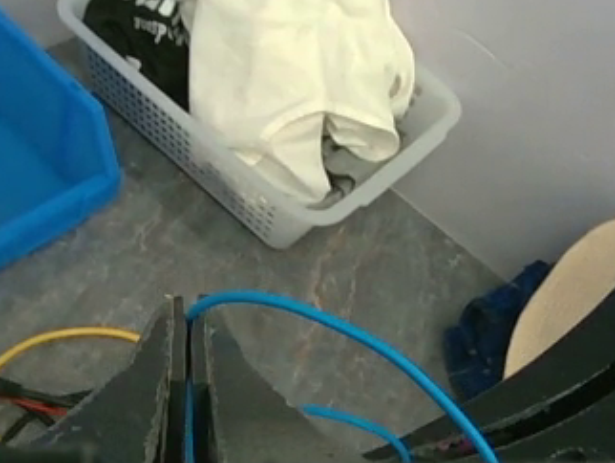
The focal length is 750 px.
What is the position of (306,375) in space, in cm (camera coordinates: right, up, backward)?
(-0.2, -12.3, -64.7)

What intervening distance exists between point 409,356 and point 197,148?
26.8 cm

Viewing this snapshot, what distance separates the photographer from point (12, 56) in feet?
2.098

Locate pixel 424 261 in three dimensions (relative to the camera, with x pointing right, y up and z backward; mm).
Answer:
(114, -29, -771)

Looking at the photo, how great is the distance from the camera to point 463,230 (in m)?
0.818

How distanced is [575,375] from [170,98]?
0.553m

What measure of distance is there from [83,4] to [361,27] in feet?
0.874

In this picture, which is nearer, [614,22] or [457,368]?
[614,22]

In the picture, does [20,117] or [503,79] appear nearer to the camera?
[20,117]

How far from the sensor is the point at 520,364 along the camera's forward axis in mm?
633

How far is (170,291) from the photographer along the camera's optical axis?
652 millimetres

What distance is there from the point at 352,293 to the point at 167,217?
18.8 centimetres

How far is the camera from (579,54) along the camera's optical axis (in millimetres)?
680

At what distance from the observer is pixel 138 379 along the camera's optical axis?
0.098 metres

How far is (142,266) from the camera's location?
658 millimetres

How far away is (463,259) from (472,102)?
157mm

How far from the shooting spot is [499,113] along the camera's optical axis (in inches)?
29.67

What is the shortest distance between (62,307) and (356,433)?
266mm

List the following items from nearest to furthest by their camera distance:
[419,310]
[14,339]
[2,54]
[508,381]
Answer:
[508,381], [14,339], [2,54], [419,310]

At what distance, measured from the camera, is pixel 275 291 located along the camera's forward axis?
689 mm

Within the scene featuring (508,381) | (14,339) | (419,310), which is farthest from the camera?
(419,310)

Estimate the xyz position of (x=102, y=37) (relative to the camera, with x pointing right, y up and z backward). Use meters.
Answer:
(-0.191, 0.180, -0.675)

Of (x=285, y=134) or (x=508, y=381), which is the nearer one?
(x=508, y=381)
